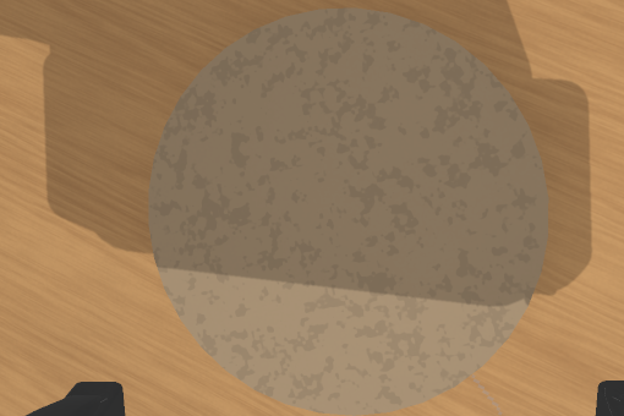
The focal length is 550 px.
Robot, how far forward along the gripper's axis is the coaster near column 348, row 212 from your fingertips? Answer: 3.9 centimetres
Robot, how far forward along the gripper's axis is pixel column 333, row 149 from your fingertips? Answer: 4.2 centimetres
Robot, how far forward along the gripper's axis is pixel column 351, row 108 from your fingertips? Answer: 4.4 centimetres
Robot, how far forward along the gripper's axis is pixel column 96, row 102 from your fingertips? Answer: 5.8 centimetres
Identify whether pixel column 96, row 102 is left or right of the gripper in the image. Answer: left
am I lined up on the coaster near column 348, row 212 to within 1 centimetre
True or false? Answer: false
